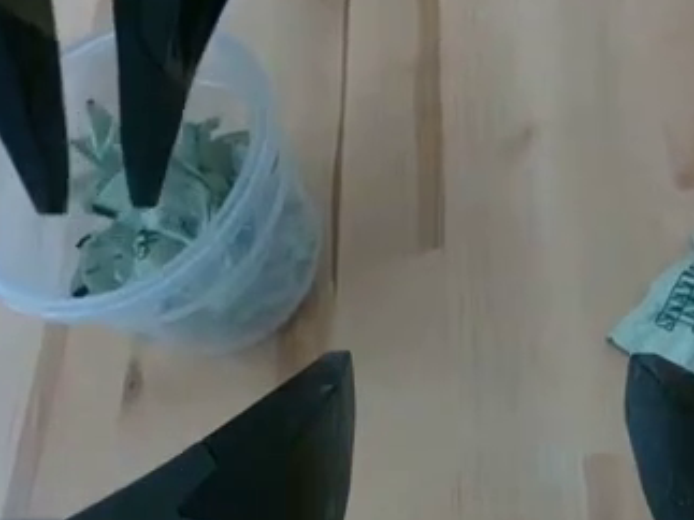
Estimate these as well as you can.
With a tolerance of 39mm, is the gripper pointed at the translucent round plastic cup?
(a) No
(b) Yes
-> a
